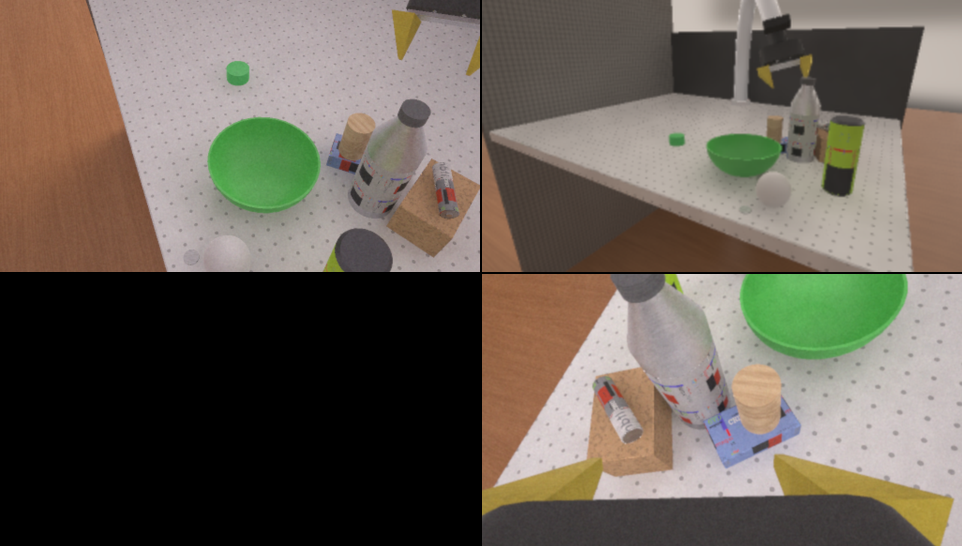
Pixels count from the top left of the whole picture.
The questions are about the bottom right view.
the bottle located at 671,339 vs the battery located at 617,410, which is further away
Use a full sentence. Of the pair the bottle located at 671,339 and the battery located at 617,410, the one farther out is the battery.
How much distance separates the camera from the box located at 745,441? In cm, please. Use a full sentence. The camera sees the box located at 745,441 at a depth of 27.5 centimetres.
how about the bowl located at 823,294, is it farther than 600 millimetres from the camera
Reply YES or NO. NO
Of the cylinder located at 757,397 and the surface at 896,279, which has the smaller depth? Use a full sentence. Of the cylinder located at 757,397 and the surface at 896,279, the shallower in depth is the cylinder located at 757,397.
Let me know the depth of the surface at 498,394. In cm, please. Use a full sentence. From where the picture was taken, the surface at 498,394 is about 123.1 centimetres away.
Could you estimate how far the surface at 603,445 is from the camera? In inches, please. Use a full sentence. In camera coordinates, the surface at 603,445 has a depth of 10.3 inches.
